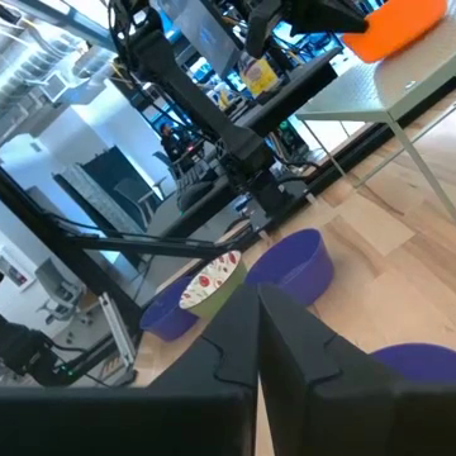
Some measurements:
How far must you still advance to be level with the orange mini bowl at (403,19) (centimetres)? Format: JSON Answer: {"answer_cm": 38.0}
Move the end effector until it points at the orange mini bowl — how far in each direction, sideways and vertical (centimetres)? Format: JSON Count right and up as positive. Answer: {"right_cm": 18.1, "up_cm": 11.4}
